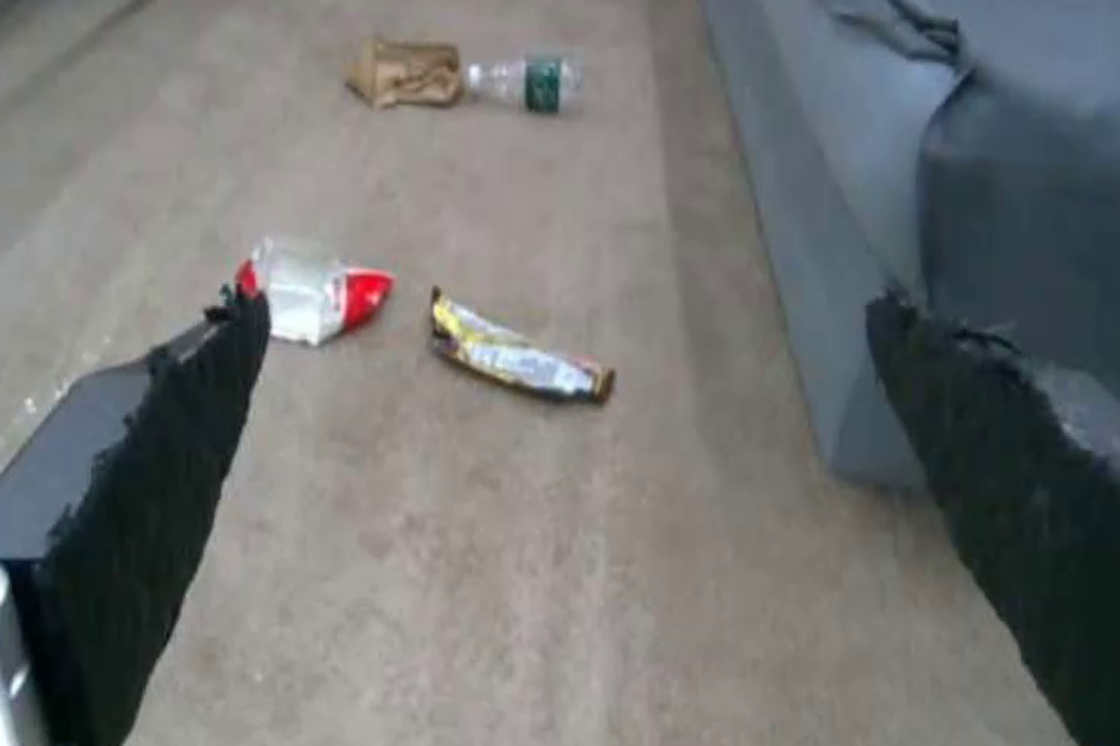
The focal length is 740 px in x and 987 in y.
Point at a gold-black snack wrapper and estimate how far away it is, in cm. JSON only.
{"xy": [522, 350], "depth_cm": 75.8}
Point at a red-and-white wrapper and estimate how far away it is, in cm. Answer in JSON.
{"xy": [315, 292], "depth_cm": 77.2}
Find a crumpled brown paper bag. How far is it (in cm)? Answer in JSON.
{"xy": [406, 72], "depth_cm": 115.8}
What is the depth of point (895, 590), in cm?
61.0
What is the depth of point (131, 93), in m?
1.128
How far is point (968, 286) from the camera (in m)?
0.519
